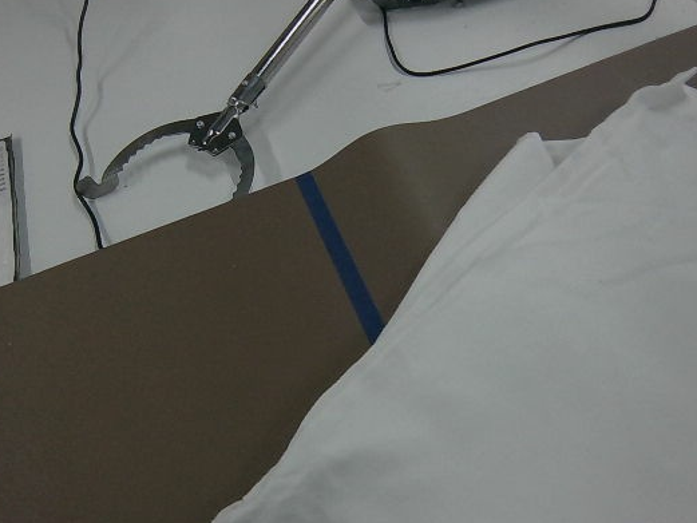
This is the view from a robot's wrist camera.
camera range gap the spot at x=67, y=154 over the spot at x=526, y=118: 21 centimeters
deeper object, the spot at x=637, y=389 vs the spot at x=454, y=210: the spot at x=454, y=210
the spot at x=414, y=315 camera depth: 30 centimeters
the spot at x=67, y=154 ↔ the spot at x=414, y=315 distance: 42 centimeters
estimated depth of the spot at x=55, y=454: 29 centimeters
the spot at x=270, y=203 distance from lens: 36 centimeters
